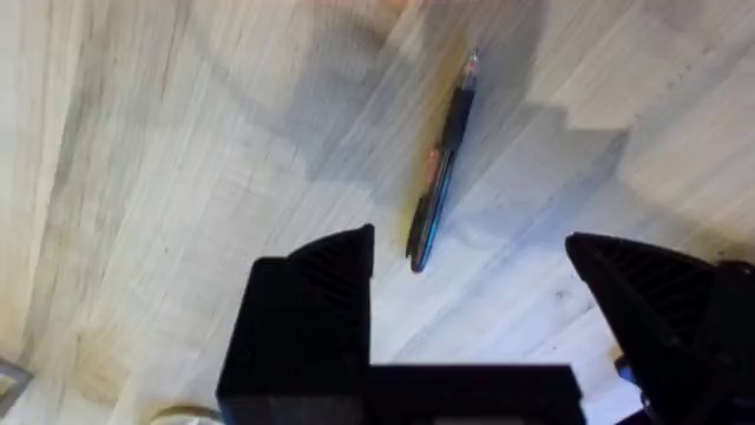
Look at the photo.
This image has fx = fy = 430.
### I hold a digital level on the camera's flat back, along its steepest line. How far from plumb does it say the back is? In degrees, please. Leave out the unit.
58

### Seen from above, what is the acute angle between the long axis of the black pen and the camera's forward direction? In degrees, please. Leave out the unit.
5

